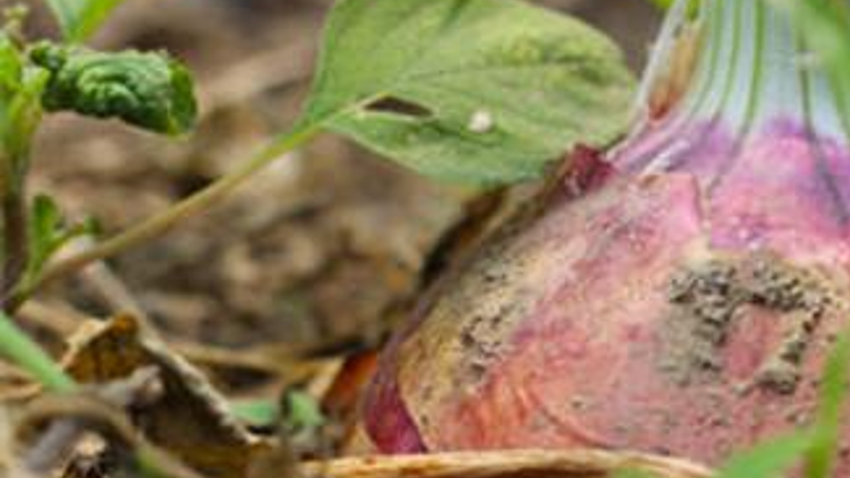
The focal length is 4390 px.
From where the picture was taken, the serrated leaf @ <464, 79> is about 18.4 inches away.
